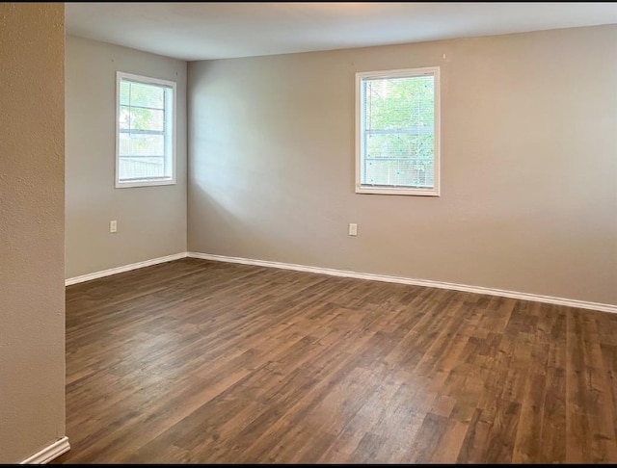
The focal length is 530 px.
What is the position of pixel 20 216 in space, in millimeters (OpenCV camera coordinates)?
(-1052, -65, 1937)

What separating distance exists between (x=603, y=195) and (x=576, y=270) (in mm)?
659

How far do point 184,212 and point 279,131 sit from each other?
63.5 inches

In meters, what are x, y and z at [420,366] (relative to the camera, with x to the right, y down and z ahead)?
(0.66, 0.78, 3.13)

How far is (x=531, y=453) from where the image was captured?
219cm

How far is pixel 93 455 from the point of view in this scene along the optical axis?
212 cm

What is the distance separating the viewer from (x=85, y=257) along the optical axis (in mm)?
5277

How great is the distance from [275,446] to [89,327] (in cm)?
213

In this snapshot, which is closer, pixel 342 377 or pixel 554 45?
pixel 342 377

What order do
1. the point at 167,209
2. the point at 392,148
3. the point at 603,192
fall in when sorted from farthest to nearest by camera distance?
the point at 167,209 → the point at 392,148 → the point at 603,192

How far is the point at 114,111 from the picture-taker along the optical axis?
5.45 metres

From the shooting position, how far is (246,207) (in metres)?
6.14

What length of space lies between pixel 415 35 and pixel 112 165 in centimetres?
326

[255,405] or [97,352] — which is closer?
[255,405]

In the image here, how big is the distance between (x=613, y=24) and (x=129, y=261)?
5.06m

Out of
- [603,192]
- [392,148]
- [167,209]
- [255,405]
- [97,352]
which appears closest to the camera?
[255,405]

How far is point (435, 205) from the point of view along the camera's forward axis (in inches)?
200

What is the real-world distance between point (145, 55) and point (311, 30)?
2.17 meters

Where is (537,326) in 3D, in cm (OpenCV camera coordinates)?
(170, 69, 394)

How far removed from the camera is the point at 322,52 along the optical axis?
548cm

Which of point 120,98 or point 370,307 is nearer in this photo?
point 370,307

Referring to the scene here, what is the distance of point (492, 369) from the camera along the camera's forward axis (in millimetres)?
3094

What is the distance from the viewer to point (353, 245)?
5.55m
